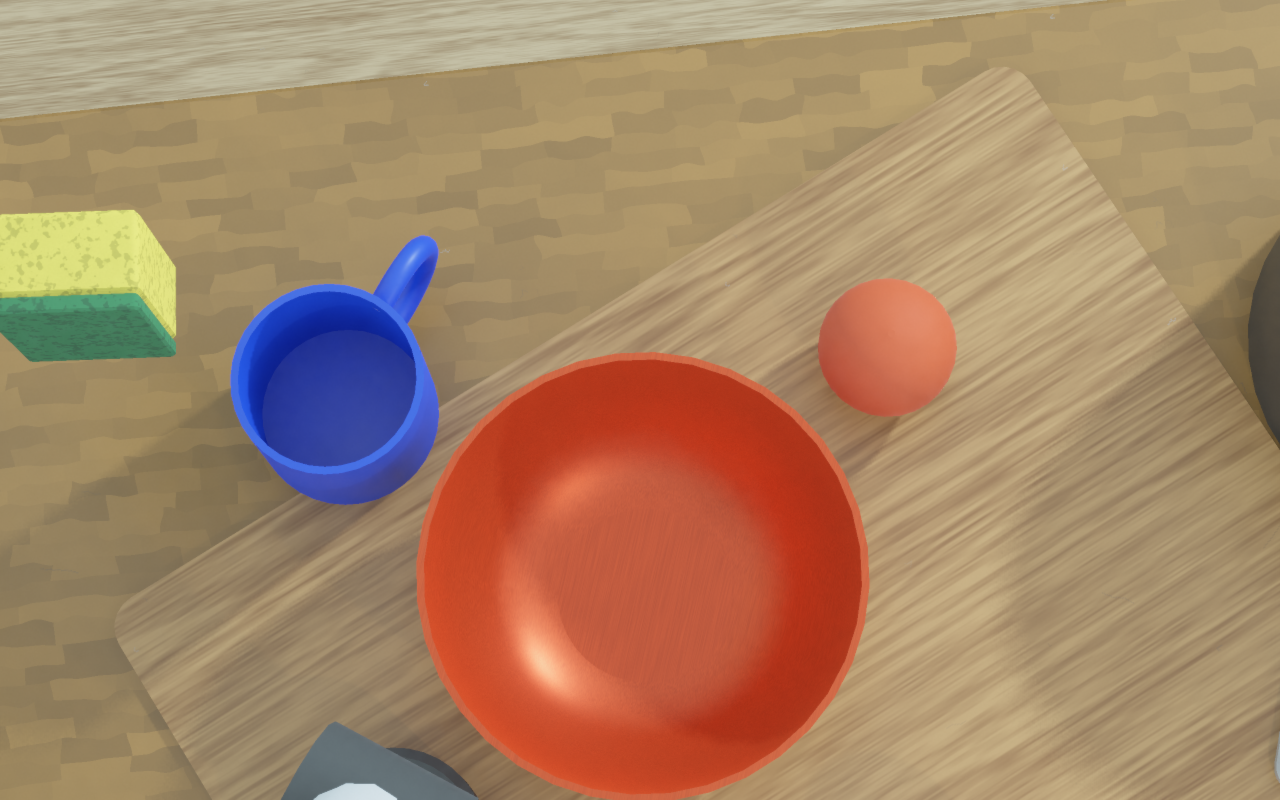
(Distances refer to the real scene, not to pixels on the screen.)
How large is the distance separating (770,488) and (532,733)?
0.458 feet

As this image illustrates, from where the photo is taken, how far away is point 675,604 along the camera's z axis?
1326 mm

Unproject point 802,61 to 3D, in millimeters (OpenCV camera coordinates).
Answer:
(69, -144, 1375)

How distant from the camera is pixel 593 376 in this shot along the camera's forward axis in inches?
50.73

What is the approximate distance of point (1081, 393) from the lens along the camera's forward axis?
1344mm

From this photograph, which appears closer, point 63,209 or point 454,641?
point 454,641

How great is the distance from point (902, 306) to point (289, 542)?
0.272 metres

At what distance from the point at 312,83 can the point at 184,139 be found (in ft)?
3.025

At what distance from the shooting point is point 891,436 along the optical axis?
1342 millimetres

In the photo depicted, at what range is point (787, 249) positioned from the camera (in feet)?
4.453

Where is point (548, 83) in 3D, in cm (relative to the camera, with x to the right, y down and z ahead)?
(-3.9, -13.5, 137.5)

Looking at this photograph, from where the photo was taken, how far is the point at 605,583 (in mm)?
1328

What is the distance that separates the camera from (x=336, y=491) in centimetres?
130.5

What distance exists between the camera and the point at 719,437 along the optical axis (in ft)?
4.315

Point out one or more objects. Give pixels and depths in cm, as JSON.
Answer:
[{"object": "ball", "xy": [887, 347], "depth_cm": 129.2}, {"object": "mug", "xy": [341, 384], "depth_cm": 134.5}]

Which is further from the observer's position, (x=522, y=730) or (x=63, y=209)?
(x=63, y=209)

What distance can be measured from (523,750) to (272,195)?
0.885 ft
